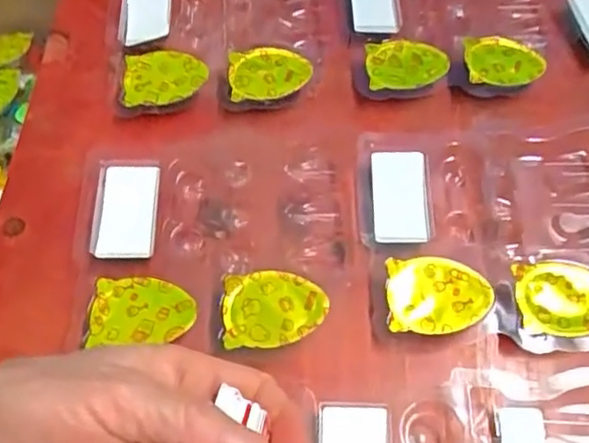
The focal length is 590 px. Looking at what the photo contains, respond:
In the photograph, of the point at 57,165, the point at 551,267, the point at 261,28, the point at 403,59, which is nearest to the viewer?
the point at 551,267

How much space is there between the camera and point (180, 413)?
0.676 feet

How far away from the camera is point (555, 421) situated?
0.928 ft

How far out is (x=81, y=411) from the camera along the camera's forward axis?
19.6 cm

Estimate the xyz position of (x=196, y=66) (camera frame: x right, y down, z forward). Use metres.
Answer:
(-0.061, -0.096, 0.365)

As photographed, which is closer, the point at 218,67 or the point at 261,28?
the point at 218,67

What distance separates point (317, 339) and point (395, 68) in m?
0.184

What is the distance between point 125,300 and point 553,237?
23.5 cm

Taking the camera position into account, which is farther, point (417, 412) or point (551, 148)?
point (551, 148)

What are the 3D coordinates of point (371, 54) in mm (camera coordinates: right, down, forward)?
(49, -106, 378)

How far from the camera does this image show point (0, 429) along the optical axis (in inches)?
7.65

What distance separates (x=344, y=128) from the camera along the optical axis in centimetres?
35.3

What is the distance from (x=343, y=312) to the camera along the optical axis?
11.81 inches

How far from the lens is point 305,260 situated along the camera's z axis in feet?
1.060

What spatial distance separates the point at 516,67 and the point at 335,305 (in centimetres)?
20.1

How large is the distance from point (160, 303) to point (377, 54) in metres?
0.207

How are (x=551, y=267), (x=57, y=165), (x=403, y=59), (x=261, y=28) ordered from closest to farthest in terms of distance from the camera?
(x=551, y=267) < (x=57, y=165) < (x=403, y=59) < (x=261, y=28)

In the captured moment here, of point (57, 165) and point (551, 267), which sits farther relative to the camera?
point (57, 165)

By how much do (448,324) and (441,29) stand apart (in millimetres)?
222

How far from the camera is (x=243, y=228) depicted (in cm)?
33.1

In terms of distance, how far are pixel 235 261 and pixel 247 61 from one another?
130 millimetres

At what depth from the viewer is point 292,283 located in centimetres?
29.9

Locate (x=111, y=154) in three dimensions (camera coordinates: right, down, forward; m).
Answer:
(-0.104, -0.038, 0.339)
